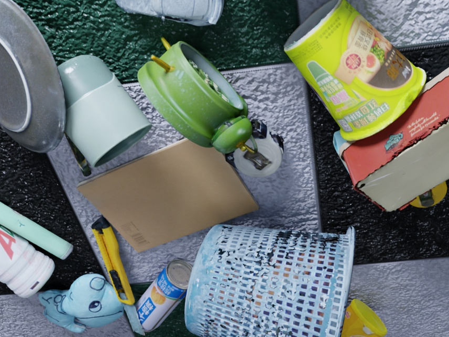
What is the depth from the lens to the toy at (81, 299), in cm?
78.6
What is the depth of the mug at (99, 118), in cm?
55.7
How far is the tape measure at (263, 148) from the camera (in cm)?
61.5
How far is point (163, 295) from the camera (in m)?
0.740
